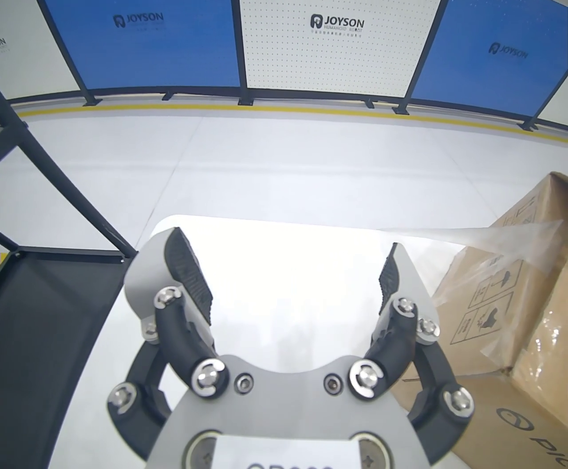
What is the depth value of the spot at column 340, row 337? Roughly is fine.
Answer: roughly 25 centimetres
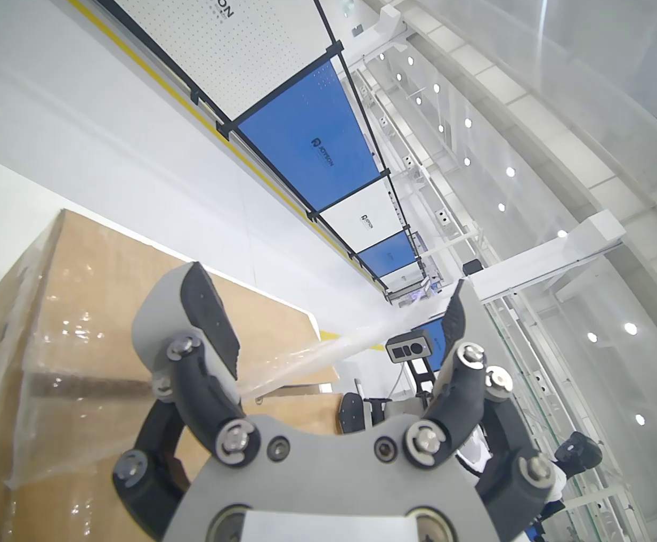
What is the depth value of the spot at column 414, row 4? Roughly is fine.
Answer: roughly 645 centimetres
